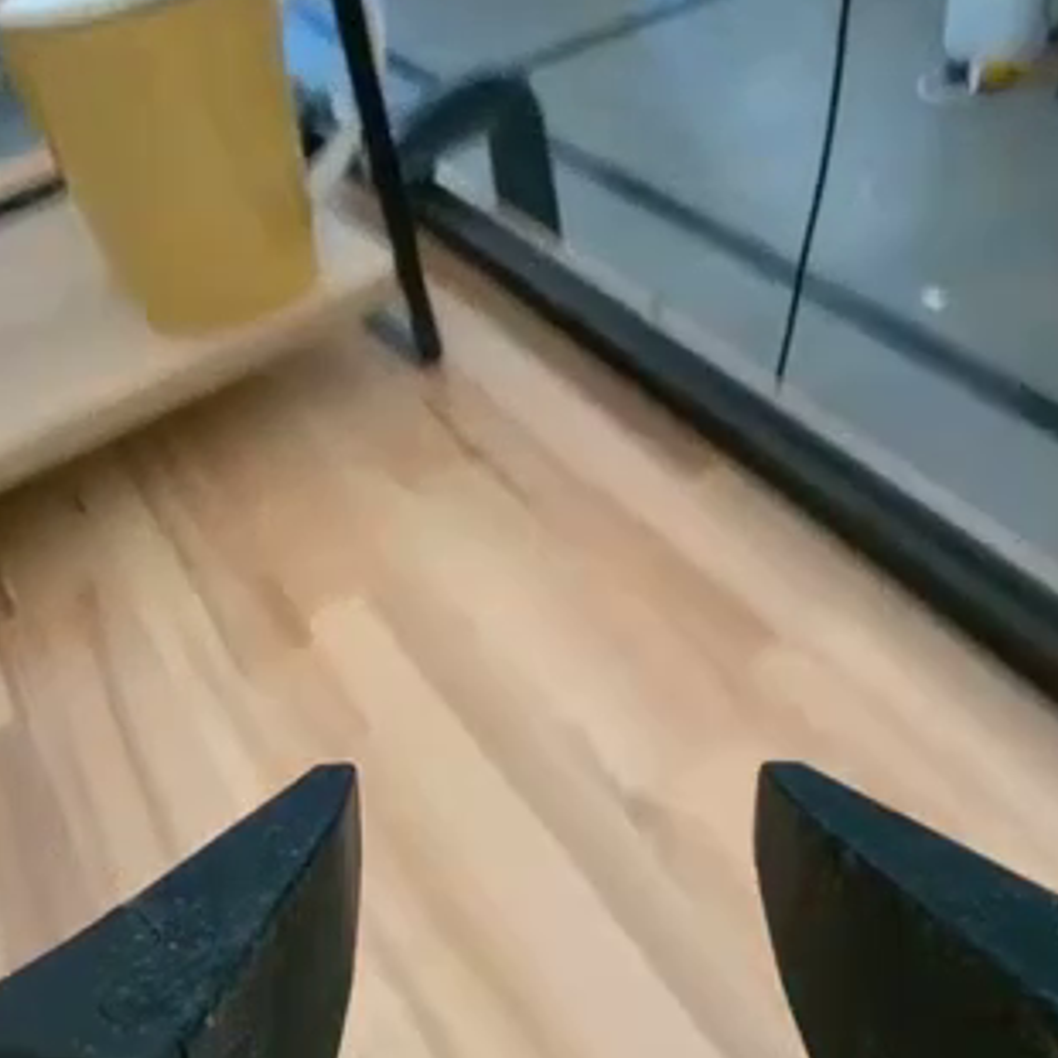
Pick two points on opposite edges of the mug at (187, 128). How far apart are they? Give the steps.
True span ≈ 8.7 cm
Edges: (69, 188), (289, 78)
Apparent span = √((289 - 69)² + (188 - 78)²) = 246 px
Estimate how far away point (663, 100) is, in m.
2.53
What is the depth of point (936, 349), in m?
1.72
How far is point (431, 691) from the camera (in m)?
0.34
